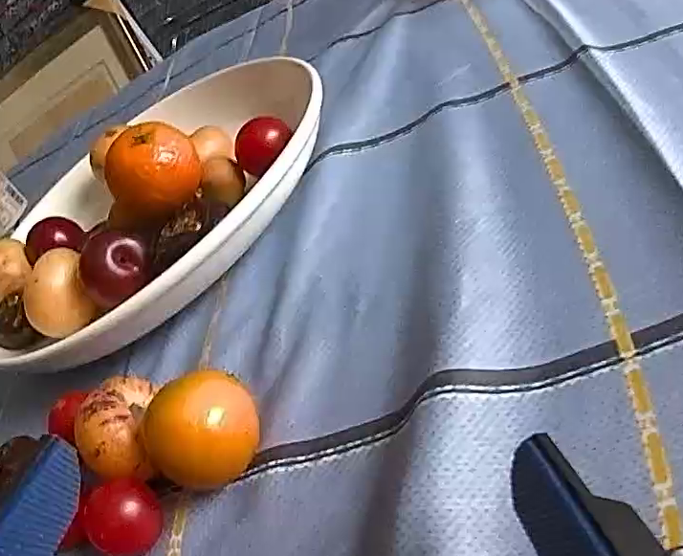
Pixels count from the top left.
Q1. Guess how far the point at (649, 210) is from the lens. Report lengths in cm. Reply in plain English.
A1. About 17.9 cm from the camera.

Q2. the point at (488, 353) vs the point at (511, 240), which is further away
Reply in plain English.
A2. The point at (511, 240) is the more distant one.

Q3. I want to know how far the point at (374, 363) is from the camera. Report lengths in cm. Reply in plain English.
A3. I'd estimate 19.5 cm.

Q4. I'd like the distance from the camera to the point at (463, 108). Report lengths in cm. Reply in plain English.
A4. Its depth is about 27.5 cm.

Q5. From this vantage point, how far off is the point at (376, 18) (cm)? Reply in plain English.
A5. Looks like 42.3 cm.

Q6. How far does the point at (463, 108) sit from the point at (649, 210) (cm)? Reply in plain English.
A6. Around 12.1 cm.

